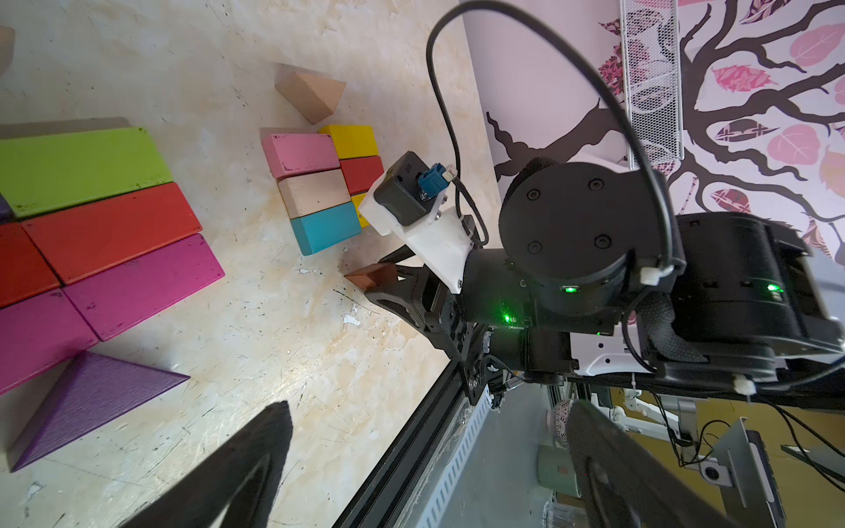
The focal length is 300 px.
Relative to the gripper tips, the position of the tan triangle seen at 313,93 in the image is higher.
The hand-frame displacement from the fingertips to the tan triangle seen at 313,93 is 92 mm left, 89 mm up and 212 mm forward.
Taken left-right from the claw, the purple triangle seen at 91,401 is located 143 mm left.
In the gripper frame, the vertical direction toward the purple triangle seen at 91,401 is down.
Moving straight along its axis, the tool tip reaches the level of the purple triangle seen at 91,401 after 23 mm.
